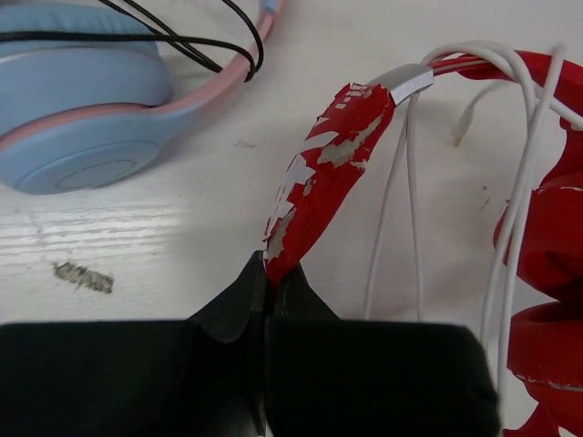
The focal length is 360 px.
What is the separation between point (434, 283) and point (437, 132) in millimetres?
102

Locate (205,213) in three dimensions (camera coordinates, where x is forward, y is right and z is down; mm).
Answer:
(205, -49, -5)

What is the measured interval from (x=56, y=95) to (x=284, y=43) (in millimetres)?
134

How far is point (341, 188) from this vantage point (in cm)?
10.7

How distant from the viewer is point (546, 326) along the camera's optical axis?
0.485 feet

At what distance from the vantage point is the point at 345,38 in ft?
0.718

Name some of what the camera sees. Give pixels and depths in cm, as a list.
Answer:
- white table (182, 232): 20.3 cm
- red headphones (328, 177): 10.3 cm

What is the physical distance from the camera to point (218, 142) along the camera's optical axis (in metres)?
0.204

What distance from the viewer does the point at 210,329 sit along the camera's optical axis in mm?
73

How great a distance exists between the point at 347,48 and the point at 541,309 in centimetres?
17.6

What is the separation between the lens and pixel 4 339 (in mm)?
33

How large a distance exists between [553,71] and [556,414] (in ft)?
0.443

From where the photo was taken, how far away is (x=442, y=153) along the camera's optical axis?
23.9 centimetres

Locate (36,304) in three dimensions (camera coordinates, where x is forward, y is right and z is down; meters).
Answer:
(0.187, -0.134, 0.044)

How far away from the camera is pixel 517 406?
0.871 feet

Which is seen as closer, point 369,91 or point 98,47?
point 369,91

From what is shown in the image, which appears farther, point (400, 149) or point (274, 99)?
point (400, 149)
